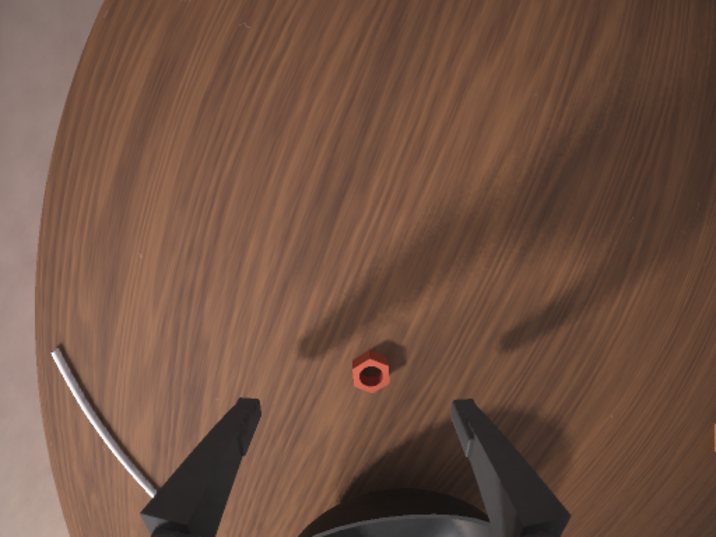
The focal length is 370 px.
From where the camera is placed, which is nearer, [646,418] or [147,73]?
[147,73]

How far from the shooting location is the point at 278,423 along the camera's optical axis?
0.177 metres

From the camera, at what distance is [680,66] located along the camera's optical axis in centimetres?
13.0

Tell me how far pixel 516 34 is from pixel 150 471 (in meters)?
0.318

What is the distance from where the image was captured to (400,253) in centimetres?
15.5

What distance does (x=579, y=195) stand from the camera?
150mm

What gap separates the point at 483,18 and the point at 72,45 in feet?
1.633

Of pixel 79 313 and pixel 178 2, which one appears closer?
pixel 178 2

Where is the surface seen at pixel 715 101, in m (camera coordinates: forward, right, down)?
(0.134, 0.219, -0.102)

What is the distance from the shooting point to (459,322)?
0.164 metres

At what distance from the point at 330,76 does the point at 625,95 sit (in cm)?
14.5

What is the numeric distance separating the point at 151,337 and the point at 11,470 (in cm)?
65.8

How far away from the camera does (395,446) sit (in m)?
0.182

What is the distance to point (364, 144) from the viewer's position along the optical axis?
5.66 inches

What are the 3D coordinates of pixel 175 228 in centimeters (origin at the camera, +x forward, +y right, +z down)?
(15.0, -8.1, -1.8)

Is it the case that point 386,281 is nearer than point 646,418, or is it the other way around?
point 386,281

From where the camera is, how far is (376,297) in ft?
0.526

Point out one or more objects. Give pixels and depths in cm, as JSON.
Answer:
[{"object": "nut", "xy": [372, 381], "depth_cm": 16.7}]
